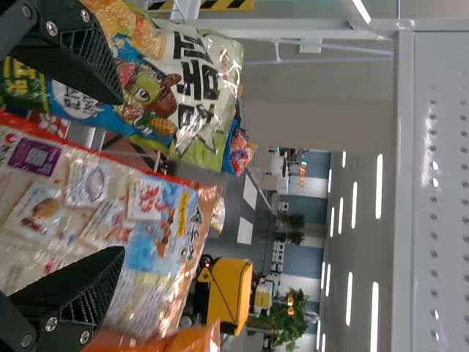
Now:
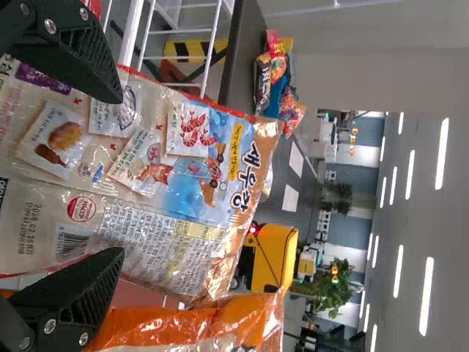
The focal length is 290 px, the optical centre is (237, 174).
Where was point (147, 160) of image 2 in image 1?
[112, 225]
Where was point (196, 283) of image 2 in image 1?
[149, 323]
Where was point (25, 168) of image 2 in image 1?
[11, 237]
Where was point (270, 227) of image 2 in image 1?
[224, 262]
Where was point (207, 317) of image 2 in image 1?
[158, 350]
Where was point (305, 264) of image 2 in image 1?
[261, 297]
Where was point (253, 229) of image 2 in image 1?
[207, 265]
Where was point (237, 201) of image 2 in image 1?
[184, 253]
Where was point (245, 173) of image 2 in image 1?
[190, 230]
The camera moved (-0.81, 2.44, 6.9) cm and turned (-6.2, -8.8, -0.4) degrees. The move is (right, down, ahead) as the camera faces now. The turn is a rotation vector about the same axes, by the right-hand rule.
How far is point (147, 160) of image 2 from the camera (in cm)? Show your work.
Same point in image 1: (112, 225)
Lens distortion: small
Corrected for the turn = (112, 225) rotated by (6.2, 8.8, 0.4) degrees = (163, 191)
Shift in y = 191 - 160 = 31 px
Pixels from centre = 191 - 174 = 17 px
Depth = (focal length × move down - pixels from centre × move ahead) / shift = (290 × 2.44 - 17 × 6.9) / 31 = (707.6 - 117.3) / 31 = 590.3 / 31 = 19.0 cm
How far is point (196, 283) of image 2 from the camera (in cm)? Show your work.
Same point in image 1: (149, 323)
Lens distortion: small
Corrected for the turn = (149, 323) rotated by (6.2, 8.8, 0.4) degrees = (198, 281)
Shift in x = 198 - 196 = 2 px, too small to triangulate
Estimated depth ≈ 21.3 cm
